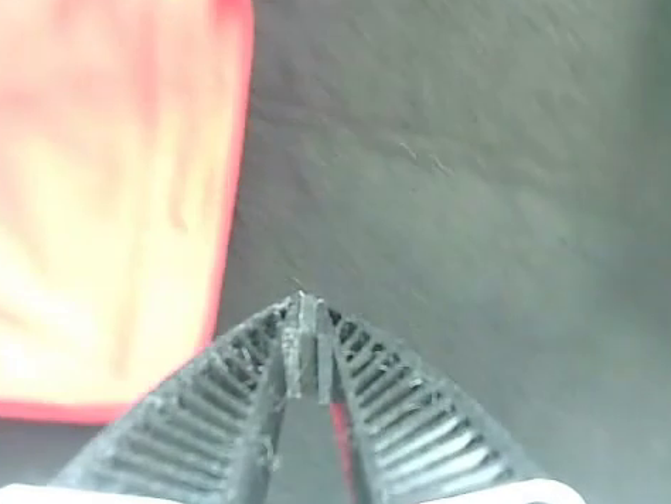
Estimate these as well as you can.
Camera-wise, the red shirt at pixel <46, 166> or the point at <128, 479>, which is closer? point at <128, 479>
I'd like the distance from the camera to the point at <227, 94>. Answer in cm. 21.6
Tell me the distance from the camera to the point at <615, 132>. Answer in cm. 21.2
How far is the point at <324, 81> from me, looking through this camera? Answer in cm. 21.5
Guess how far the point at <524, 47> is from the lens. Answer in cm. 21.1
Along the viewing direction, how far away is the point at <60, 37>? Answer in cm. 21.7
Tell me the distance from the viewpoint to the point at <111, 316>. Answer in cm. 22.1
